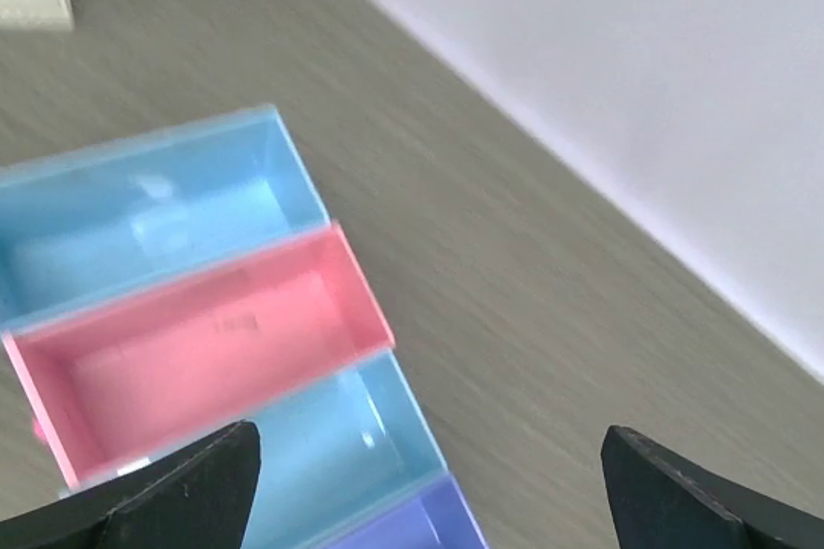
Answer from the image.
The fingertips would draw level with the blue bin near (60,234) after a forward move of 7.4 inches.
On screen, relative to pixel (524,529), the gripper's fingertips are higher.
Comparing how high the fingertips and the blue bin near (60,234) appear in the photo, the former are lower.
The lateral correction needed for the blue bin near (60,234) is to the left.
